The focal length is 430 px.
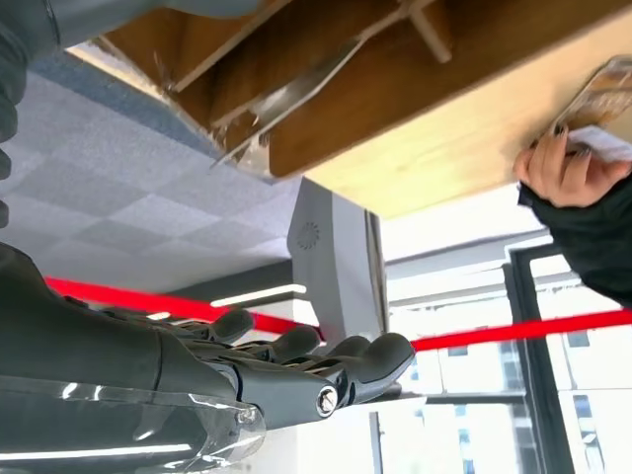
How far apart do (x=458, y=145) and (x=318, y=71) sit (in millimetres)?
342

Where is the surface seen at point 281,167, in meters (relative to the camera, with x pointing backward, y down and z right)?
(-0.207, -0.034, -0.017)

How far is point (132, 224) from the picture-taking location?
268.3 cm

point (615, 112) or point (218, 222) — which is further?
point (218, 222)

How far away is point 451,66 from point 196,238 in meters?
2.963

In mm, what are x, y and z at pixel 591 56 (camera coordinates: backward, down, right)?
(-351, -145, 220)

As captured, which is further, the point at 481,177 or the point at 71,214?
the point at 71,214

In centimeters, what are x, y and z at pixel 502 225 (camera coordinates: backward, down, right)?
(-304.2, -7.9, 130.3)

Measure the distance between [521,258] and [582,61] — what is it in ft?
11.329

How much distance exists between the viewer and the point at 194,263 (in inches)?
139.41

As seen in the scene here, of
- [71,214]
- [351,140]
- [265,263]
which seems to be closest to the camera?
[351,140]

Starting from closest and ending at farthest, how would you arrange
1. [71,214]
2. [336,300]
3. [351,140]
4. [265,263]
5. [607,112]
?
[351,140] < [607,112] < [336,300] < [71,214] < [265,263]

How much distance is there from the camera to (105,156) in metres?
1.876

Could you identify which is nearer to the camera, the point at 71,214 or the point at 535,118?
the point at 535,118

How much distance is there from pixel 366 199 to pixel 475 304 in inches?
147.73

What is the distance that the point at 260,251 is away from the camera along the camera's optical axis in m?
3.308

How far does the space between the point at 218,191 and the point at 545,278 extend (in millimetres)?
2875

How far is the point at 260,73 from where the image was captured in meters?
0.183

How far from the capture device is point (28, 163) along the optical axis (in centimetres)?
190.4

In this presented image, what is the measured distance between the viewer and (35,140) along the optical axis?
1739 mm

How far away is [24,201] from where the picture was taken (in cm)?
226.6

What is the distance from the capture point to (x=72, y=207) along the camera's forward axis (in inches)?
93.57

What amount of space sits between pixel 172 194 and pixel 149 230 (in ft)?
2.145
